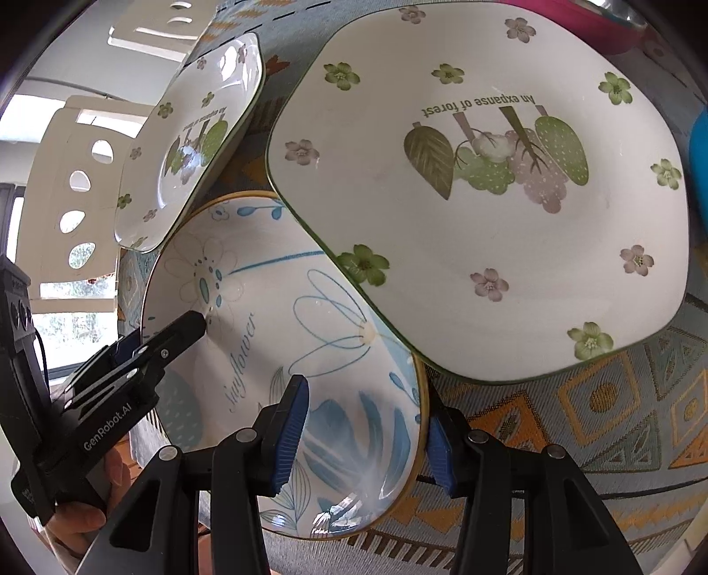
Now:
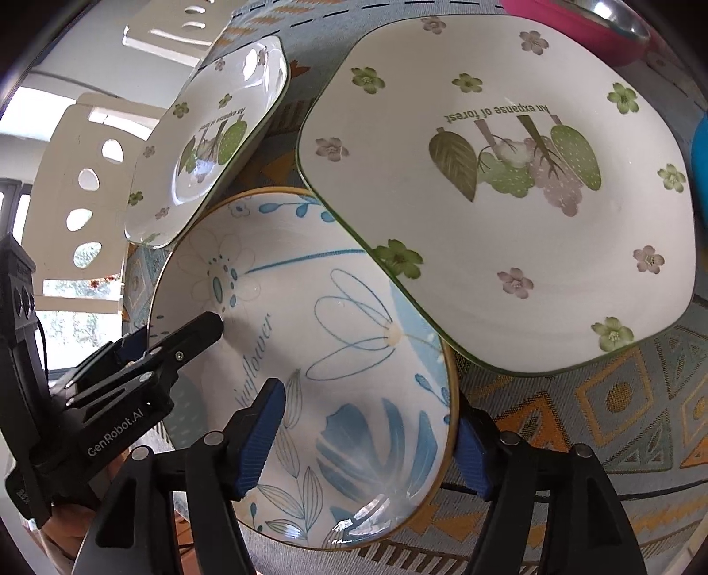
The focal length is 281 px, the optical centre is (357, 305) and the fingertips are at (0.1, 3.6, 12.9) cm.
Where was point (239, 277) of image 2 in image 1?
[223, 278]
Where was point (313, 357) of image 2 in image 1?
[294, 354]
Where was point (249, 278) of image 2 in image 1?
[232, 279]
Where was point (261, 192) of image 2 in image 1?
[238, 196]
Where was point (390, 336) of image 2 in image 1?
[365, 335]
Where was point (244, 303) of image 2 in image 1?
[229, 303]
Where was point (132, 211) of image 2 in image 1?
[121, 214]
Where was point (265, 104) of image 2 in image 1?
[243, 103]
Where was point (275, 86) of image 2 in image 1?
[252, 84]
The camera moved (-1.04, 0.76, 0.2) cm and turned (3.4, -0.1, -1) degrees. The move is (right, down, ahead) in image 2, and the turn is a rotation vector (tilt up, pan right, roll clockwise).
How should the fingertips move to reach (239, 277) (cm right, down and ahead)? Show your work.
Match in image 1: (223, 278)
Lens distortion: small
Without the rotation = (223, 278) rotated by (-3.4, 0.1, 1) degrees = (225, 292)
Parallax in y = 292 - 277 = 15 px
Pixels from centre = 292 - 305 = -13 px
Depth = (focal length * move down - pixels from centre * move ahead) / parallax = (281 * 0.76 - (-13) * 0.2) / 15 = (213.56 - (-2.6)) / 15 = 216.16 / 15 = 14.4 cm
Right of the camera ~ -6.6 cm
Down from the camera ~ -1.6 cm
From the fingertips = (right, down, depth) - fingertips = (-6.6, -1.6, 14.4) - (0.1, 3.6, 12.9) = (-6.7, -5.2, 1.5) cm
Would the fingertips close on that exact spot? no
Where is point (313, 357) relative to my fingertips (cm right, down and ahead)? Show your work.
Match in image 1: (294, 354)
Lens distortion: small
Without the rotation = (294, 354) rotated by (-3.4, 0.1, 1) degrees = (293, 370)
Parallax in x = 293 - 313 = -20 px
Pixels from centre = 293 - 357 = -64 px
Depth = (focal length * move right - pixels from centre * move ahead) / parallax = (281 * (-1.04) - (-64) * 0.2) / (-20) = (-292.24 - (-12.8)) / (-20) = -279.44 / (-20) = 14.0 cm
Right of the camera = (x - centre x) * depth / focal length = (313 - 357) * 14.0 / 281 = -2.2 cm
Down from the camera = (y - centre y) * depth / focal length = (357 - 305) * 14.0 / 281 = 2.6 cm
From the fingertips = (right, down, depth) - fingertips = (-2.2, 2.6, 14.0) - (0.1, 3.6, 12.9) = (-2.3, -1.0, 1.1) cm
Would the fingertips close on that exact spot? maybe
